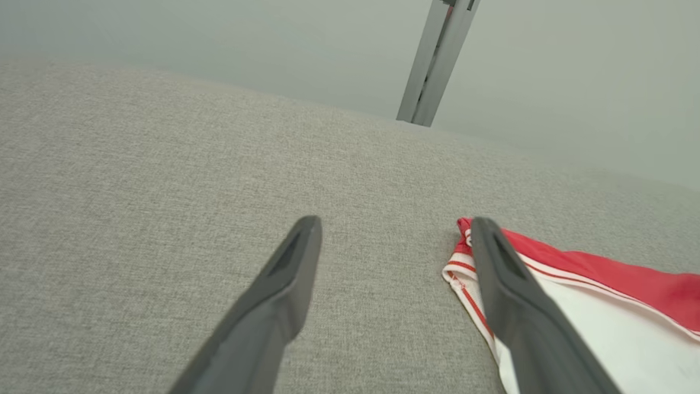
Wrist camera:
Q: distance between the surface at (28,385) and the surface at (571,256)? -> The distance is about 312 millimetres.
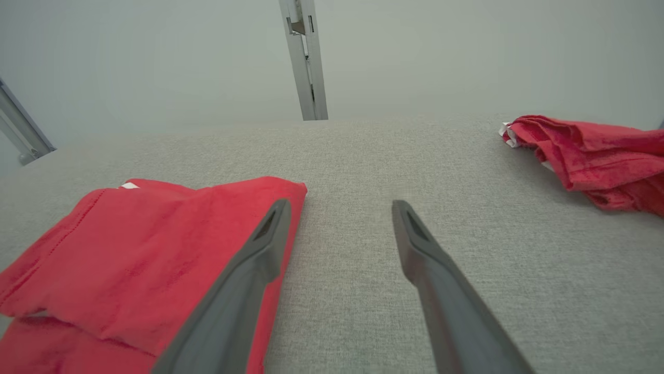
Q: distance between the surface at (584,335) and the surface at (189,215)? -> The distance is about 272 millimetres.
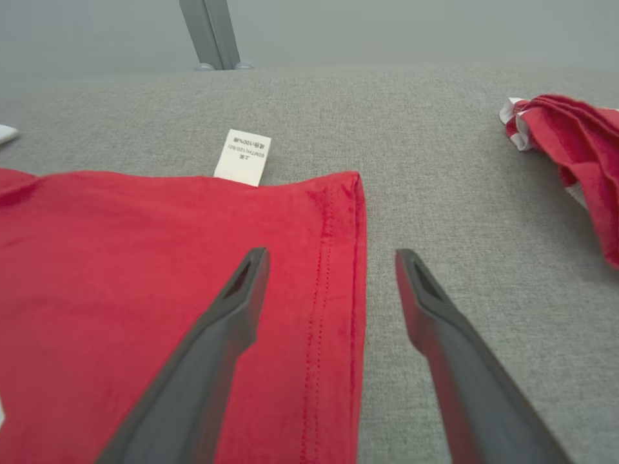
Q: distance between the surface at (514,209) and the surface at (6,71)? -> The distance is about 867 millimetres.
